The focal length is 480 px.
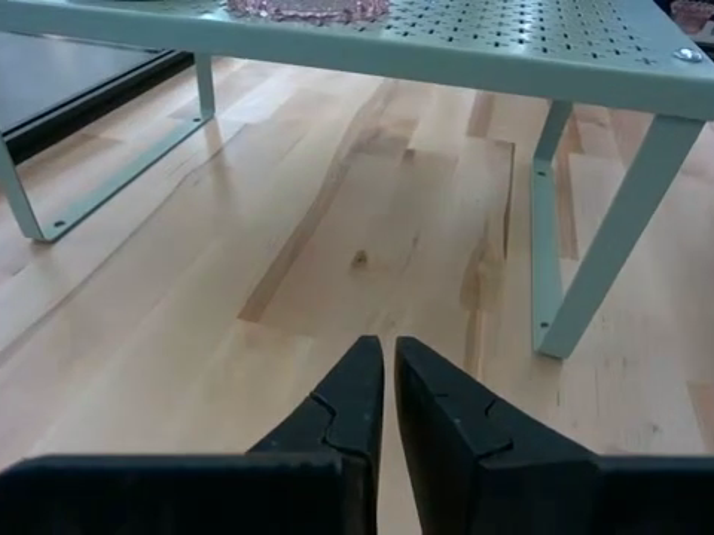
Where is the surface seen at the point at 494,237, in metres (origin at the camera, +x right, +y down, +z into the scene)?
(0.085, -0.019, 0.302)

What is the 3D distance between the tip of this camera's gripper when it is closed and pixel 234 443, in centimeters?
11.0

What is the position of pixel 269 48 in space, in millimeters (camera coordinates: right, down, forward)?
(-31, -78, 172)

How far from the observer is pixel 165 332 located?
231 mm

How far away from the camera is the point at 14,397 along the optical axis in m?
0.200

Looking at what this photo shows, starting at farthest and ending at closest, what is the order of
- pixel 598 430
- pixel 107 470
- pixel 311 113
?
pixel 311 113
pixel 598 430
pixel 107 470

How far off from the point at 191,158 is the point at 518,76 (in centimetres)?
26.8

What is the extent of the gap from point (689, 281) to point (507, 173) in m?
0.140

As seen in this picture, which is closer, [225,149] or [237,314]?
[237,314]

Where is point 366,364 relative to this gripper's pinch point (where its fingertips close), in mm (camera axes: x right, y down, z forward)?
(-6, -2, -22)

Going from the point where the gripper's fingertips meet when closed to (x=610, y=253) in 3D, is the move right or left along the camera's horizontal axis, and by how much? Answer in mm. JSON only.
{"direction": "right", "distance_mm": 93}

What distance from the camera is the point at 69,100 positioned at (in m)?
0.399

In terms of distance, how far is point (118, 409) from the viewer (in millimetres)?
198

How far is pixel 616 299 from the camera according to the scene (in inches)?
10.41

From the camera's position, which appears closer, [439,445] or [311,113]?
[439,445]

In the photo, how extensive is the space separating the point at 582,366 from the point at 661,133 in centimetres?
11.5

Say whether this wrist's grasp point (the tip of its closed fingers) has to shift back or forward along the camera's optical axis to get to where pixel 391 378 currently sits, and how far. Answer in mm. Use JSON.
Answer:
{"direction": "forward", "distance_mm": 105}

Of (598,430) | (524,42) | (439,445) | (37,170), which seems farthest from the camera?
(37,170)

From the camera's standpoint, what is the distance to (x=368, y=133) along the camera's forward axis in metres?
0.404

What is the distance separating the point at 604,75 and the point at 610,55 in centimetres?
1.4

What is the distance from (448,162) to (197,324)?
23.0 cm

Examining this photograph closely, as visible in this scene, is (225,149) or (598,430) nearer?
(598,430)

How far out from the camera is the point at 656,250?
0.301 m

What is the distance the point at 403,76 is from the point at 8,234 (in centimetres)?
25.9

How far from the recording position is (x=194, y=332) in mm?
232

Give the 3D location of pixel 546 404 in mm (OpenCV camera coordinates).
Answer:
(83, 60, 211)

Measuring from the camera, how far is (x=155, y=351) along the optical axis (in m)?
0.222
